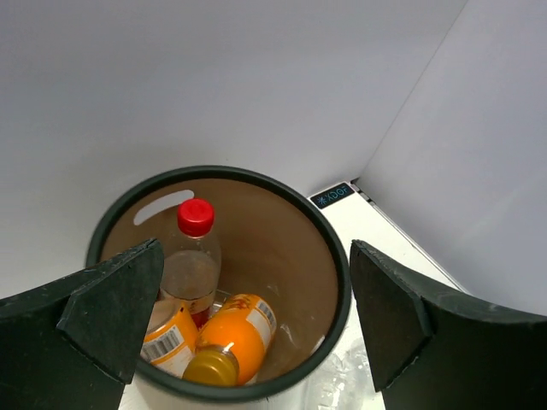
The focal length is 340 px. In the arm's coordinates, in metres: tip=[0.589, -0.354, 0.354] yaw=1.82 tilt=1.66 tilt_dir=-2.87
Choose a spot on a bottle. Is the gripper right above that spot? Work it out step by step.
Bottle: pixel (232, 343)
Where the gripper would land: (216, 351)
Offset right in the image ≈ 0.013 m
Offset up in the image ≈ 0.014 m
Image right, in the arm's axes = (cos(yaw), sin(yaw)) = (cos(1.82), sin(1.82)) = (-0.247, 0.969)
Image up, in the arm's axes = (-sin(yaw), cos(yaw)) = (-0.969, -0.247)
Move = offset right × image right + offset up × image up = 0.013 × (-0.247, 0.969) + 0.014 × (-0.969, -0.247) = (-0.017, 0.009) m
Goal = tip + move = (0.589, -0.354) + (-0.017, 0.009) = (0.572, -0.345) m
Length of the move = √((-0.017)² + 0.009²) = 0.019 m
Lined up (within 0.02 m)? 0.019 < 0.02, so yes
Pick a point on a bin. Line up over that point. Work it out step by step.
Bin: pixel (284, 255)
Where the gripper would land: (216, 351)
Offset right in the image ≈ 0.055 m
Offset up in the image ≈ 0.104 m
Image right, in the arm's axes = (cos(yaw), sin(yaw)) = (cos(1.82), sin(1.82)) = (-0.247, 0.969)
Image up, in the arm's axes = (-sin(yaw), cos(yaw)) = (-0.969, -0.247)
Move = offset right × image right + offset up × image up = 0.055 × (-0.247, 0.969) + 0.104 × (-0.969, -0.247) = (-0.114, 0.028) m
Goal = tip + move = (0.589, -0.354) + (-0.114, 0.028) = (0.475, -0.326) m
Length of the move = √((-0.114)² + 0.028²) = 0.117 m
Lined up before the move (within 0.02 m)? 0.117 ≥ 0.02, so no
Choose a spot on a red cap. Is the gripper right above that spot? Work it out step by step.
Red cap: pixel (197, 213)
Where the gripper would land: (216, 351)
Offset right in the image ≈ -0.033 m
Offset up in the image ≈ 0.103 m
Image right, in the arm's axes = (cos(yaw), sin(yaw)) = (cos(1.82), sin(1.82)) = (-0.247, 0.969)
Image up, in the arm's axes = (-sin(yaw), cos(yaw)) = (-0.969, -0.247)
Move = offset right × image right + offset up × image up = -0.033 × (-0.247, 0.969) + 0.103 × (-0.969, -0.247) = (-0.092, -0.057) m
Goal = tip + move = (0.589, -0.354) + (-0.092, -0.057) = (0.497, -0.411) m
Length of the move = √((-0.092)² + (-0.057)²) = 0.108 m
Lined up (within 0.02 m)? 0.108 ≥ 0.02, so no
